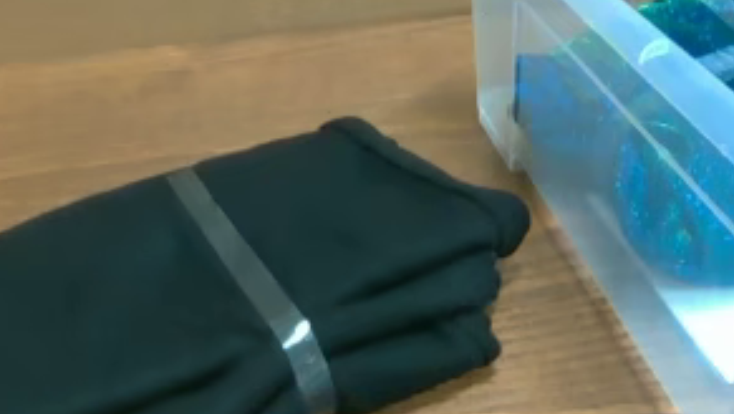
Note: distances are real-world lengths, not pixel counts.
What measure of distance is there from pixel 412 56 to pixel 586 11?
293 millimetres

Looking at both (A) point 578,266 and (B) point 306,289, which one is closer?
(B) point 306,289

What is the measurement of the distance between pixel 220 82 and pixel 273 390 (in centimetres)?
31.2

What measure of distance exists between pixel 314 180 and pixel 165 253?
0.081m

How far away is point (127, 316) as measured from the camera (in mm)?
296

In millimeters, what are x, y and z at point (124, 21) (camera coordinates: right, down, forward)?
(-181, -138, 591)

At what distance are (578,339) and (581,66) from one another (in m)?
0.108

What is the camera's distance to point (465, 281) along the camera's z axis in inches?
12.89

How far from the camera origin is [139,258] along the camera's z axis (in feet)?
1.065

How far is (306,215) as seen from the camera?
0.349 m

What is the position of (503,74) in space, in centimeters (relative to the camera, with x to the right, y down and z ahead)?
(6.5, -6.5, 41.5)

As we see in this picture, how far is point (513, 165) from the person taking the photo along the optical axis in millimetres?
433

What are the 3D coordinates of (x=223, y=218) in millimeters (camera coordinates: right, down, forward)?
(-62, 5, 346)

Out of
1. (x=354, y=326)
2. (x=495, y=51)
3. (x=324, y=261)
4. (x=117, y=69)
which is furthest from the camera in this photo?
(x=117, y=69)

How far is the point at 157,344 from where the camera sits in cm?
28.3

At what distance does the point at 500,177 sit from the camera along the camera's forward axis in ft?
1.441

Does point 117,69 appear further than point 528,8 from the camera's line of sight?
Yes

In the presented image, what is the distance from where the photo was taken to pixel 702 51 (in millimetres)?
407

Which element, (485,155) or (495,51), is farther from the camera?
(485,155)

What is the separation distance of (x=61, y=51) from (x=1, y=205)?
0.670 ft

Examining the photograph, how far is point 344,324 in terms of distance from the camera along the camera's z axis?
0.977 feet

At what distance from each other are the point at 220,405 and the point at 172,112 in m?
0.286

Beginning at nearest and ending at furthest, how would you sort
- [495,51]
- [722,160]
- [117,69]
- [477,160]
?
[722,160] < [495,51] < [477,160] < [117,69]
